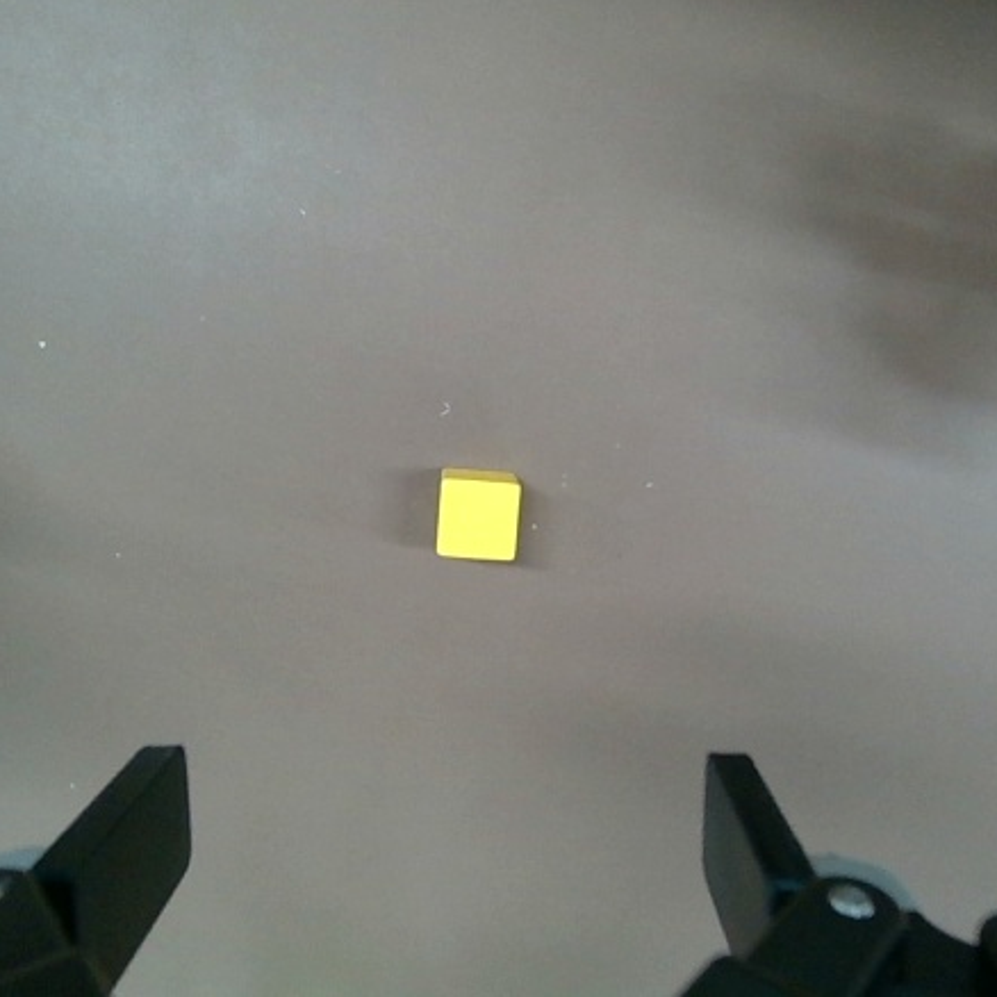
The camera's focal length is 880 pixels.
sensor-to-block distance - 55.0 cm
